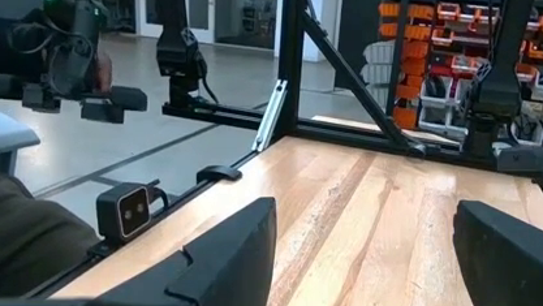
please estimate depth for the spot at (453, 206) Approx. 22.5 in.
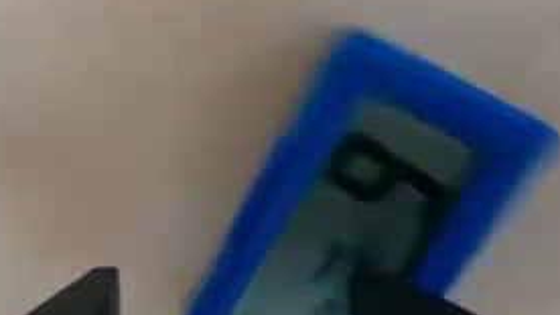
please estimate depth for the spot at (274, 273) Approx. 4.8 in.
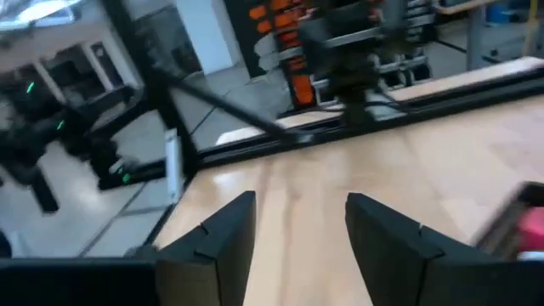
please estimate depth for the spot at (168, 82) Approx. 21.0 in.
